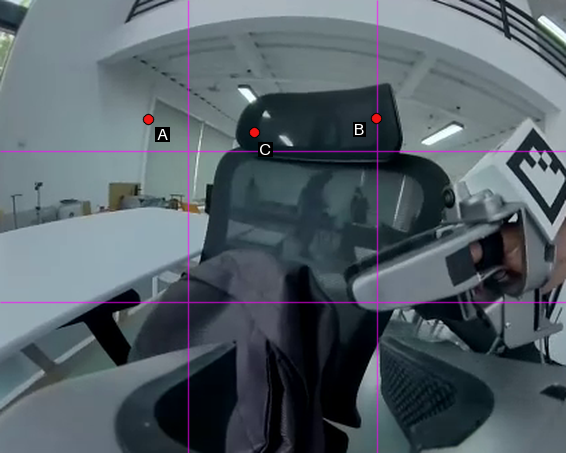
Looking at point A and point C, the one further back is point A.
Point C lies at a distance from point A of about 12 feet.
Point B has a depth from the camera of 1 foot.
